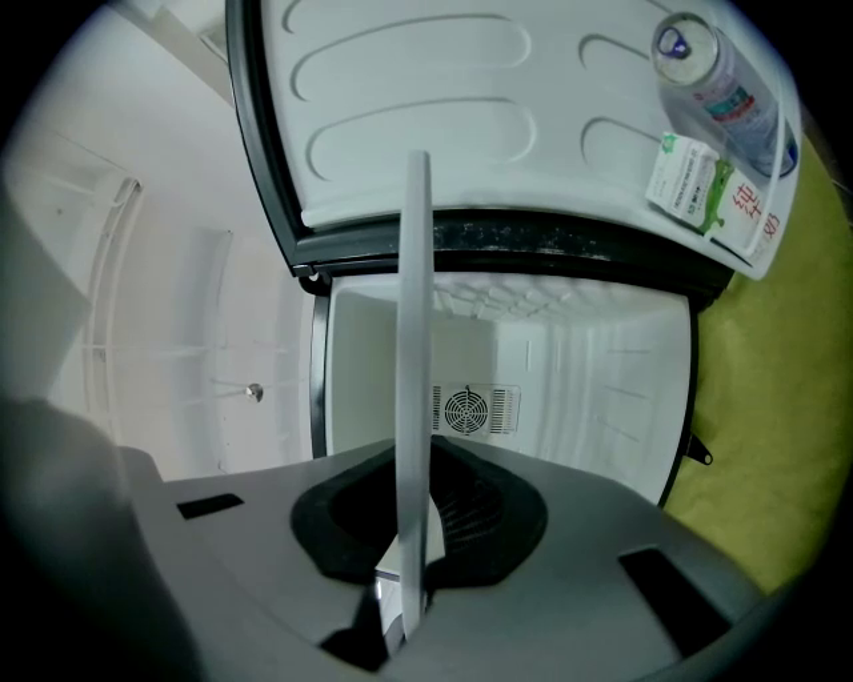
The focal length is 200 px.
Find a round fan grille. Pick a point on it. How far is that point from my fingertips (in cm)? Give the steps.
Where the fingertips would meet: pixel (412, 430), depth: about 10.7 cm
Round fan grille: pixel (467, 410), depth: about 34.7 cm
Ahead = object depth - fingertip depth = 34.7 - 10.7 = 24.0 cm
Right of the fingertips: about 8.3 cm
Down from the fingertips: about 8.2 cm
Distance = sqrt(ahead^2 + right^2 + down^2) = sqrt(24.0^2 + 8.3^2 + 8.2^2) = 26.7 cm
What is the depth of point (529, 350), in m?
0.339
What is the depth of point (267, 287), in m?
2.064
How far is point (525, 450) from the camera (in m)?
0.329
